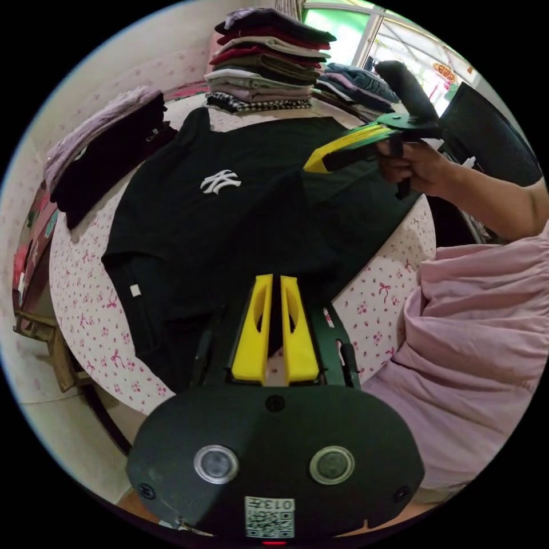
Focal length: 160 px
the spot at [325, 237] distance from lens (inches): 9
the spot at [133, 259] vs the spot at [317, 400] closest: spot at [317, 400]
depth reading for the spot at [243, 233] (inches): 9
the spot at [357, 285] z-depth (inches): 9
